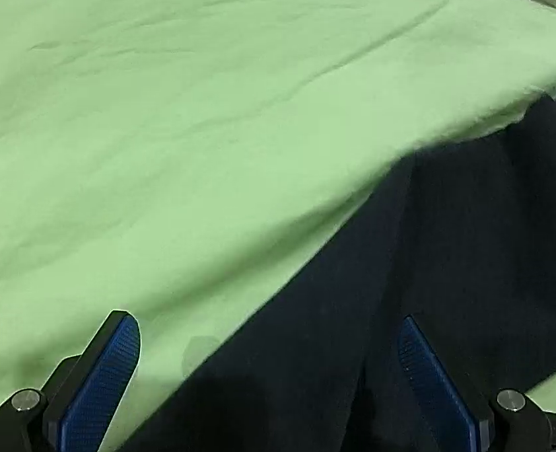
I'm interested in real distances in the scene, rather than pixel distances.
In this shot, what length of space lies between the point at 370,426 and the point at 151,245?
0.112 metres

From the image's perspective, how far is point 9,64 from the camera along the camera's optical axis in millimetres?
161

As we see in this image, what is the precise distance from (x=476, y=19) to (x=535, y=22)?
2.68 inches

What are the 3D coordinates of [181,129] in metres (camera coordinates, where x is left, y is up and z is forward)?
(0.042, 0.042, 0.171)

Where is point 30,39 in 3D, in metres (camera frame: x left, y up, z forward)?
(0.132, 0.097, 0.170)

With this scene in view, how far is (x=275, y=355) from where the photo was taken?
0.142 metres

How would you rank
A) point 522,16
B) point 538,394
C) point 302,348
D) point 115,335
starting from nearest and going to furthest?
1. point 115,335
2. point 302,348
3. point 538,394
4. point 522,16

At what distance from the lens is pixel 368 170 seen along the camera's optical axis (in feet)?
0.558

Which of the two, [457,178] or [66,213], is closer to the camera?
[66,213]

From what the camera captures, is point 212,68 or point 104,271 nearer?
point 104,271

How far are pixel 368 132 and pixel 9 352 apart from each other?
18.2cm

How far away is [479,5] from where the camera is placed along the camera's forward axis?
25.4cm

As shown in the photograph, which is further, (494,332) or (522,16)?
(522,16)

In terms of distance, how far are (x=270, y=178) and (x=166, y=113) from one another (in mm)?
58

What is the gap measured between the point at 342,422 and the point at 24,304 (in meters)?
0.131

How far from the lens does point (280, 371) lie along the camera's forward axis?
140 millimetres

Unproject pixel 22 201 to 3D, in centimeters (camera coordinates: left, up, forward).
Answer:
(10.4, 0.9, 14.3)

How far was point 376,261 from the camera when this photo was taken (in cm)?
15.8

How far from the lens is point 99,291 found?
0.475ft

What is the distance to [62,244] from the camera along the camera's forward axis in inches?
5.74

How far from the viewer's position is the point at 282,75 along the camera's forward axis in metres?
0.196

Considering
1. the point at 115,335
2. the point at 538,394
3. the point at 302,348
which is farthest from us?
the point at 538,394

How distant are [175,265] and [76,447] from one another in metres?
0.088
